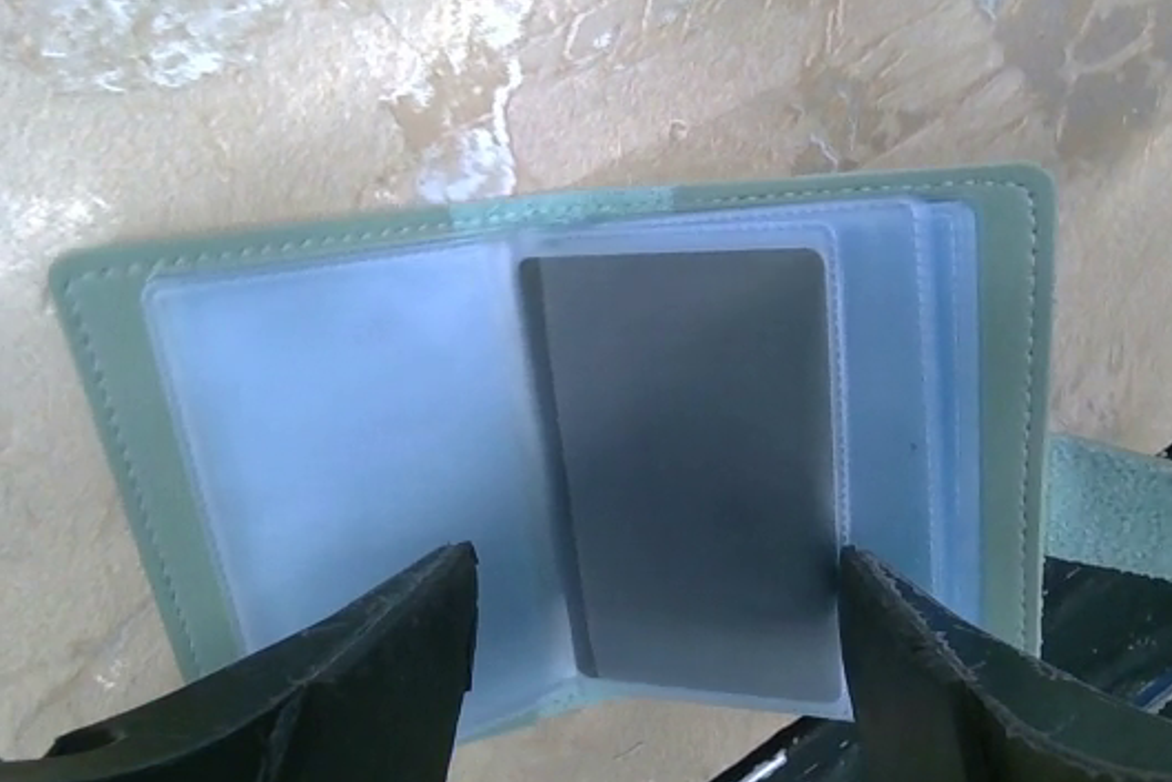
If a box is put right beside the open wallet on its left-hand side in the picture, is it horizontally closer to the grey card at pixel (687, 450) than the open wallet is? Yes.
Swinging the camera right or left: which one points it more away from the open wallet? Left.
